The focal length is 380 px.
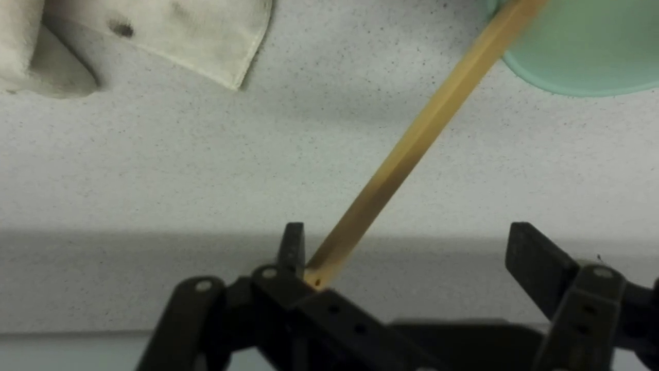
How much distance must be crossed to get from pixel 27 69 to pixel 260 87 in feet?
0.45

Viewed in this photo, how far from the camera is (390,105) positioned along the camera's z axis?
31.0 cm

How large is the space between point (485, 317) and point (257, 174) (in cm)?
33.4

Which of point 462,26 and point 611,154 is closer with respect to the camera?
point 462,26

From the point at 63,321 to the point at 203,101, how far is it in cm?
29.8

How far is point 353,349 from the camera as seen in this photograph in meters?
0.08

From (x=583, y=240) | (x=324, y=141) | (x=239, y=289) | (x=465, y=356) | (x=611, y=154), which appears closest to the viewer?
(x=465, y=356)

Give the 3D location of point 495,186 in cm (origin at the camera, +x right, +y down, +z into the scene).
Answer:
(18.0, 0.0, 41.4)

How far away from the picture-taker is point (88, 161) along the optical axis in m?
0.34

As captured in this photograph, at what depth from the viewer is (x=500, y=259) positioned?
0.52 m

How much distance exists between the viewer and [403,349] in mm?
76

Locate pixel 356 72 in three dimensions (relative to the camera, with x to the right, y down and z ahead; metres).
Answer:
(0.019, -0.085, 0.282)

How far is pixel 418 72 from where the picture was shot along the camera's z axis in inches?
11.26

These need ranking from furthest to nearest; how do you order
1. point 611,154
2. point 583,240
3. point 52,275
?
point 583,240
point 52,275
point 611,154

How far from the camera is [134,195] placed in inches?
14.87

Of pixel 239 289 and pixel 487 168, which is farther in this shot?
pixel 487 168

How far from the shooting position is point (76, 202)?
1.253ft

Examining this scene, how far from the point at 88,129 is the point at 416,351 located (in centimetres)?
32.4

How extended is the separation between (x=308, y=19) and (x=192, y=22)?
7.3cm

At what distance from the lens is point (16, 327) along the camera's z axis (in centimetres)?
39.2

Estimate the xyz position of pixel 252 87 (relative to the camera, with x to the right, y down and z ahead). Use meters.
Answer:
(-0.059, -0.075, 0.286)

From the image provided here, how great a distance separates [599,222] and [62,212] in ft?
2.11

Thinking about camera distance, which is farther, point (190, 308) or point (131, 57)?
point (131, 57)
